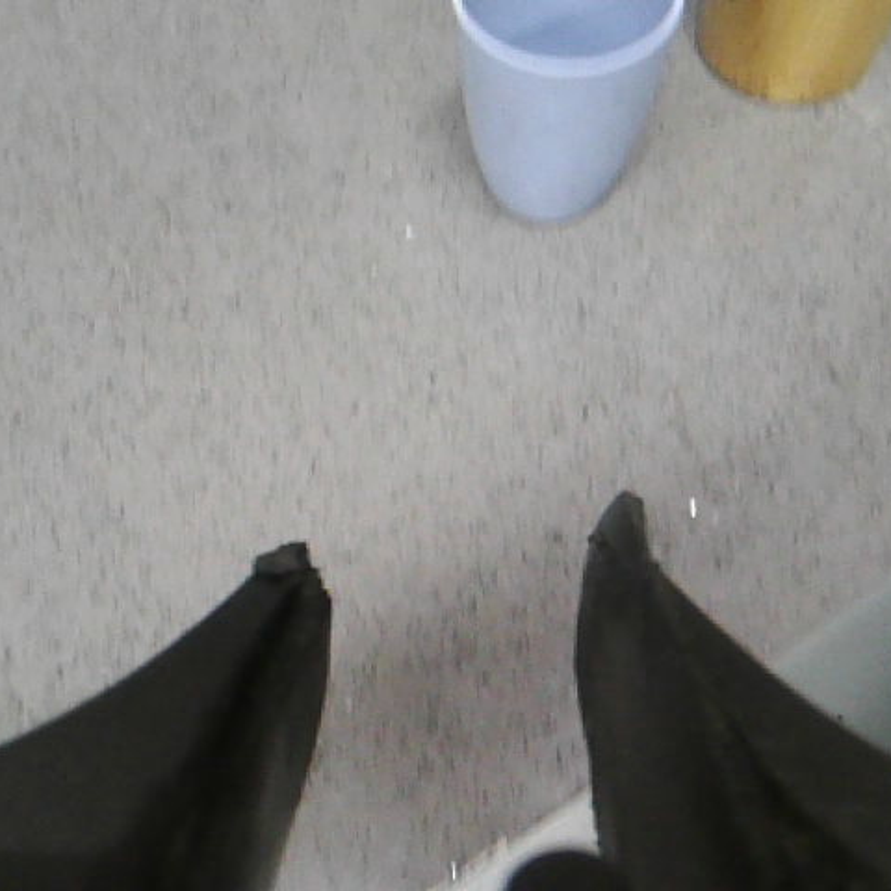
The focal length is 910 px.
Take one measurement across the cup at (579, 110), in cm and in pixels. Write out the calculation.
Real size ≈ 6.6 cm
Edges: (466, 110), (648, 110)
Apparent size = 648 − 466 = 182 px
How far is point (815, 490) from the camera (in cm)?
33.9
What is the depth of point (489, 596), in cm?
32.5
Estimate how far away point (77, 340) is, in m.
0.373
